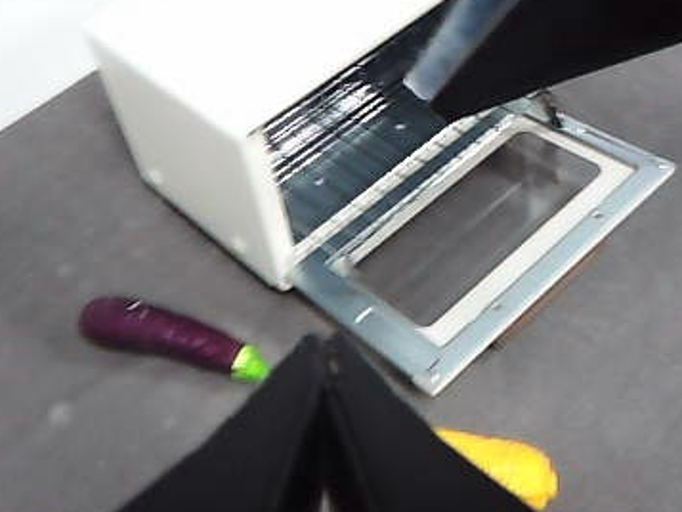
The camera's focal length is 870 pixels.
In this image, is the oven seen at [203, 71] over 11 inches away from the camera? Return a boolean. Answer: True
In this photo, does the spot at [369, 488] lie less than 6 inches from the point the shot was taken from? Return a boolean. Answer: True
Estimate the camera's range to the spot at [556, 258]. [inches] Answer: 25.8
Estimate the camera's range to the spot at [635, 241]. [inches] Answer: 28.2
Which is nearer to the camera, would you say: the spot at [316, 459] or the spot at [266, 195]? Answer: spot at [316, 459]
